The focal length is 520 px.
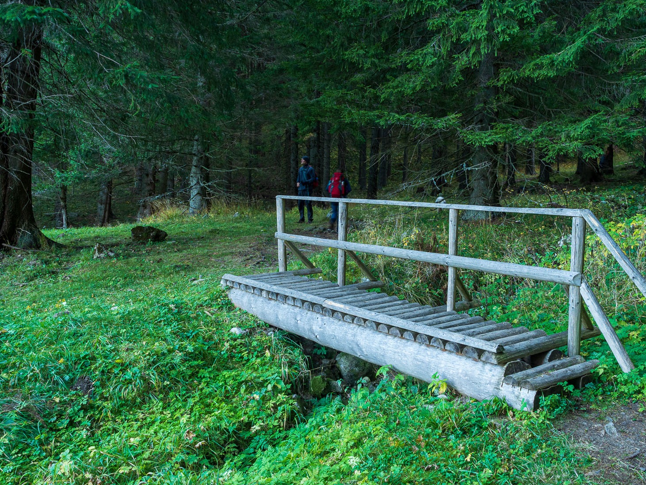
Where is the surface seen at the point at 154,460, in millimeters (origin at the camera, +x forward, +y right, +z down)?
(4635, -1457, 1899)

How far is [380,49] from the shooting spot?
1086 cm

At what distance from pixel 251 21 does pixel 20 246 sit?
9.06m

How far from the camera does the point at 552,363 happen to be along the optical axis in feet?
14.3

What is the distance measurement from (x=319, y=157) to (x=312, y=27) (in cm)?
1698

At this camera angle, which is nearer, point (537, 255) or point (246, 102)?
point (537, 255)

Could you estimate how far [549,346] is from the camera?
4.65 metres

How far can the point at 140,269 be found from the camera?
9.95m

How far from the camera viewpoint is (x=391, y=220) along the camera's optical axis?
368 inches

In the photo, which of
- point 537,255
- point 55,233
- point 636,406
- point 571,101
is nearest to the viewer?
point 636,406

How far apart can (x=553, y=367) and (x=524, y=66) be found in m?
6.28

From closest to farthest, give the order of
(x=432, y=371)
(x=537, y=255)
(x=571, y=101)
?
(x=432, y=371)
(x=537, y=255)
(x=571, y=101)

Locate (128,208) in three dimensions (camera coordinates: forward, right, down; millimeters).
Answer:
(28080, -10212, -1778)

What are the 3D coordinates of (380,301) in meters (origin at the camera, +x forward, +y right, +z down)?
(6.26, 0.69, 0.71)

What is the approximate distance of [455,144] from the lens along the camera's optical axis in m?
13.2

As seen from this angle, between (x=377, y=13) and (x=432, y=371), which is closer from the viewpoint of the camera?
(x=432, y=371)

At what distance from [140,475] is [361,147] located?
2232cm

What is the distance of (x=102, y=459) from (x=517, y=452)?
3432mm

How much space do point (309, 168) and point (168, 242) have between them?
3.97m

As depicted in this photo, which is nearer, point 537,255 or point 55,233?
point 537,255

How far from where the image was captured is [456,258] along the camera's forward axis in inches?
214

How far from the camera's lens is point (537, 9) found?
828 centimetres

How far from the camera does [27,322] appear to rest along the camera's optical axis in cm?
688
